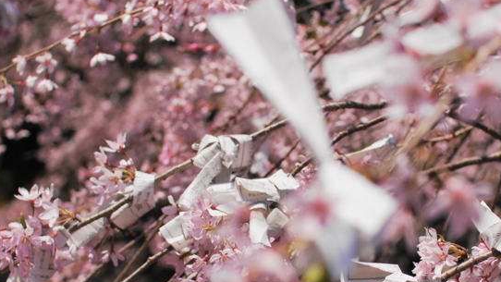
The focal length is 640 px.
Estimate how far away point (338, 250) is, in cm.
24.1
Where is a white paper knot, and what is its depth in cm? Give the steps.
Position in the image: (305, 116)
Endpoints: (247, 10), (366, 241)
Span in the image = sqrt((366 - 247)**2 + (241 - 10)**2) = 260 px
Physical span ~ 10.5 cm
Distance = focal length * physical span / span in the image = 640 * 10.5 / 260 = 25.8 cm
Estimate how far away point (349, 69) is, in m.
0.260
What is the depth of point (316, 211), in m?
0.245
